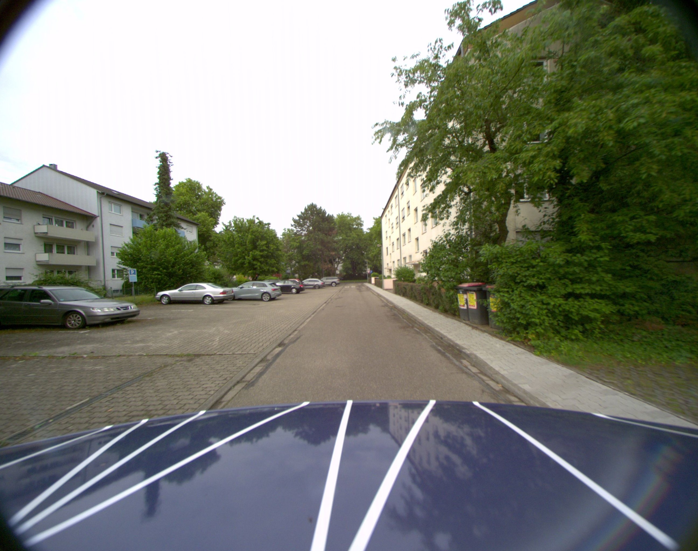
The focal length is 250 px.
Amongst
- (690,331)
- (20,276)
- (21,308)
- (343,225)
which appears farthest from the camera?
(343,225)

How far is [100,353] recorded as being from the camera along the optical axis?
5938mm

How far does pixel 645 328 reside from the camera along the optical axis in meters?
4.44

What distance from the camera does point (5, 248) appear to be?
21943 millimetres

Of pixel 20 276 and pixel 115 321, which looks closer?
pixel 115 321

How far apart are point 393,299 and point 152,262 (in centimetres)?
1627

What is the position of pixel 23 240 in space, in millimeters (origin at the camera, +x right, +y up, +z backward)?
(-30874, 3594, -23132)

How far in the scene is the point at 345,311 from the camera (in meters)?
11.7

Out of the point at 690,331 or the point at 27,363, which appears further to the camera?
the point at 27,363

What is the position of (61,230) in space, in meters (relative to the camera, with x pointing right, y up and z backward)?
(-29.38, 4.84, -24.90)

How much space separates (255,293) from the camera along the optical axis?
1777 cm

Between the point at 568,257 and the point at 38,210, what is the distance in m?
40.6

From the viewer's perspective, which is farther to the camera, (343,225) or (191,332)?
(343,225)

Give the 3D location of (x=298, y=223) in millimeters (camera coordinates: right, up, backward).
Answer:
(-9674, 10159, -45783)

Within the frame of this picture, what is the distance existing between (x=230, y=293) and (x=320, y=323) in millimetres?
10141

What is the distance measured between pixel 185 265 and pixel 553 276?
20.8 meters

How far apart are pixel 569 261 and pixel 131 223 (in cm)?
4428

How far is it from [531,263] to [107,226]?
1639 inches

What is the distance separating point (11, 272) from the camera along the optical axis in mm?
22302

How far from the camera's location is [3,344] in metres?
6.79

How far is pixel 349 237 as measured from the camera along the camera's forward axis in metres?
62.7

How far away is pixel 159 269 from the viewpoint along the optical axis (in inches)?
654

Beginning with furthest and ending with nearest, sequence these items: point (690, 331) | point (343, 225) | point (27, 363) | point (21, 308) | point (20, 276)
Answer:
1. point (343, 225)
2. point (20, 276)
3. point (21, 308)
4. point (27, 363)
5. point (690, 331)
